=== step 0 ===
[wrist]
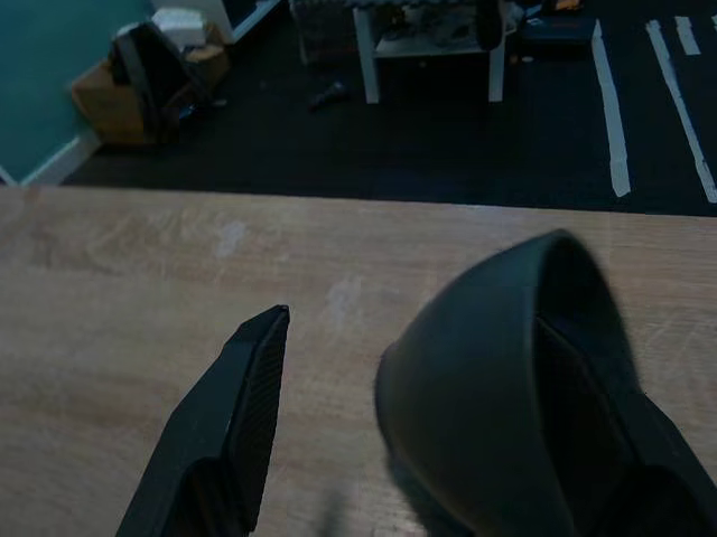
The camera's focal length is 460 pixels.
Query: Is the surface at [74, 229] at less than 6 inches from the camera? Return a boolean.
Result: false
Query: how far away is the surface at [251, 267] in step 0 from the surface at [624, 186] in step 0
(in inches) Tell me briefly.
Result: Best guess: 46.2 inches.
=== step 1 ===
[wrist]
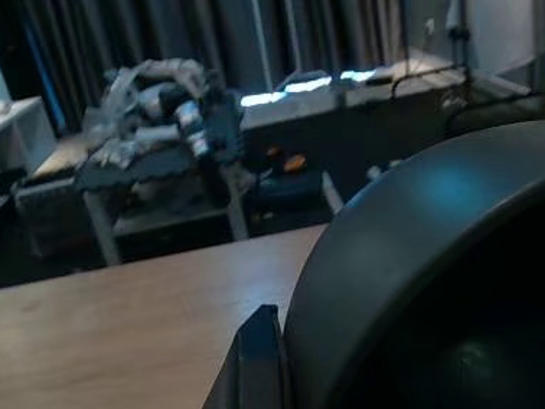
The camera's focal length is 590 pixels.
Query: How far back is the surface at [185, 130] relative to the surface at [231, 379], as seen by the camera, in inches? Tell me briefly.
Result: 65.2 inches.
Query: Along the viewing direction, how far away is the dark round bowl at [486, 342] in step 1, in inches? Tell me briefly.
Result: About 5.5 inches from the camera.
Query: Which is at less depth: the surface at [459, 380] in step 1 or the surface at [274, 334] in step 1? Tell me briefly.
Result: The surface at [274, 334] in step 1 is closest.
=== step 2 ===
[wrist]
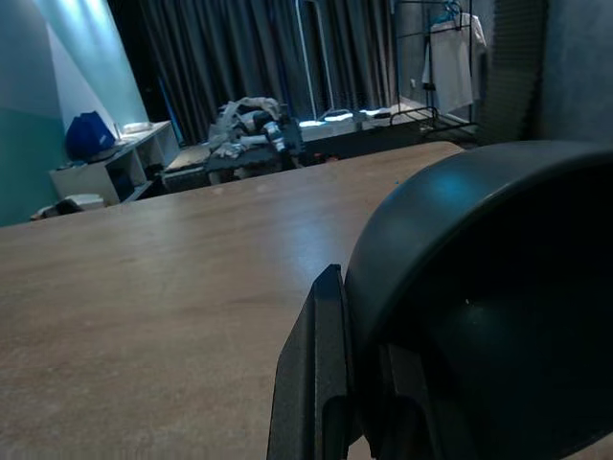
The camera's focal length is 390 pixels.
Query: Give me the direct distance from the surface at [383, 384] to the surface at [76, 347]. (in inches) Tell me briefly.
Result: They're about 12.5 inches apart.
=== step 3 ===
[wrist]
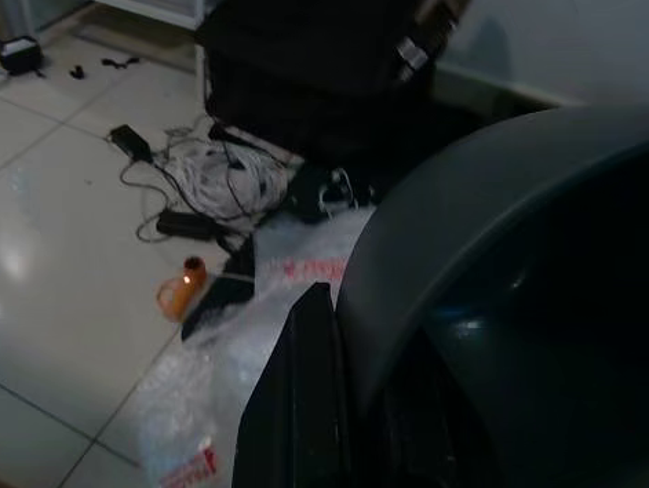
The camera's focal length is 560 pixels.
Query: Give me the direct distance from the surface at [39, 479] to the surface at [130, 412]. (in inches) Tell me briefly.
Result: Best guess: 5.7 inches.
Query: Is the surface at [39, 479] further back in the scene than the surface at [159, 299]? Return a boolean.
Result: false
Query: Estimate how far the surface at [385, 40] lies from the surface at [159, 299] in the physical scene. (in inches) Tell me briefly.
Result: approx 24.7 inches
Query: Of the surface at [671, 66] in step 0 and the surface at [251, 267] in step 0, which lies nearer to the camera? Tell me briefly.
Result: That's the surface at [251, 267] in step 0.
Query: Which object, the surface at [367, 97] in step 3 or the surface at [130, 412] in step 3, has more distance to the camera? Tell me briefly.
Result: The farther one is the surface at [367, 97] in step 3.
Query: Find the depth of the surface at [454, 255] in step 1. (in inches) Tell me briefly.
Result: About 2.7 inches.
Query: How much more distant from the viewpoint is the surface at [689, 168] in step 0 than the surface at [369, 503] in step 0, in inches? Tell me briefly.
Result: Roughly 39.1 inches farther from the camera.
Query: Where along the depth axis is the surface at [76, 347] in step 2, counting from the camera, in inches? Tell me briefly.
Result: Looks like 12.0 inches.
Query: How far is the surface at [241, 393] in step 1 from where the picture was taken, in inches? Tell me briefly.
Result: 2.9 inches from the camera.
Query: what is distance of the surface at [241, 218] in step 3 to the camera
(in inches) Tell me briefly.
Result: I'd estimate 42.7 inches.
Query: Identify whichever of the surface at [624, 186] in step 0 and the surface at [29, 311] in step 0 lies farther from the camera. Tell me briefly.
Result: That would be the surface at [624, 186] in step 0.
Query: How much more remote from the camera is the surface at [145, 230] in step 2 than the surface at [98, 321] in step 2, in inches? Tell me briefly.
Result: Around 7.0 inches deeper.
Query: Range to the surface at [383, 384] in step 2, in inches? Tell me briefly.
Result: It's about 2.6 inches away.
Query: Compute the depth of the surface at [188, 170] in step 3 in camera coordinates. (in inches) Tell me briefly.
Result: It's 45.9 inches away.
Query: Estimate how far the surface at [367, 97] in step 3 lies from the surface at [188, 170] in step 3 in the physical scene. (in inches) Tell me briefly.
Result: I'd say 16.6 inches.
